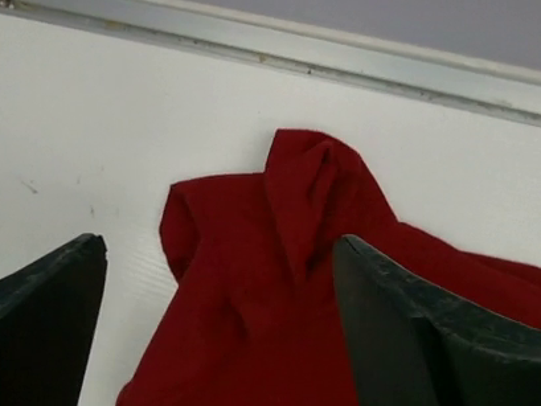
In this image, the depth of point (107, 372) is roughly 353 mm.
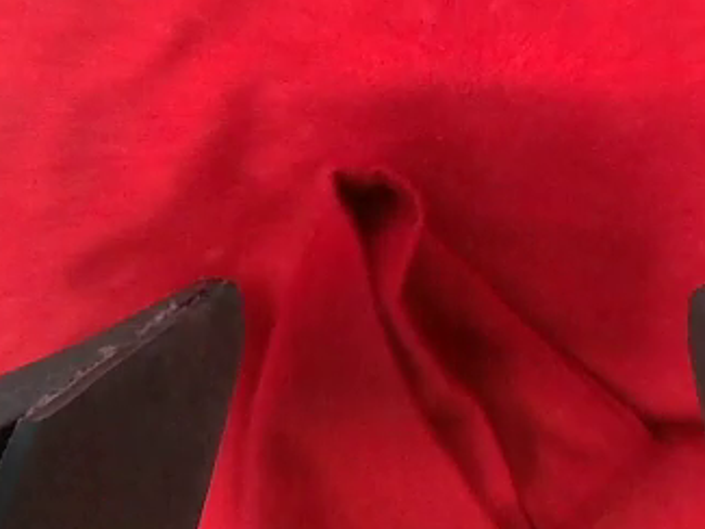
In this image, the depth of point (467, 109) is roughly 153 mm.
